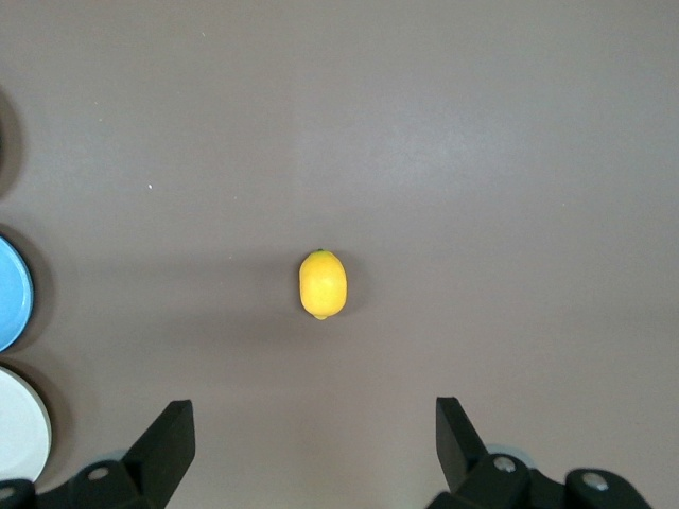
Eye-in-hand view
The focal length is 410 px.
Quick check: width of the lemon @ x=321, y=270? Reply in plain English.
Width-wise, the lemon @ x=321, y=270 comes in at 5.8 cm.
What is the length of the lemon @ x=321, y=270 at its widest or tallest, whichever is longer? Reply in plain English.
The estimated length of the lemon @ x=321, y=270 is 9.1 cm.
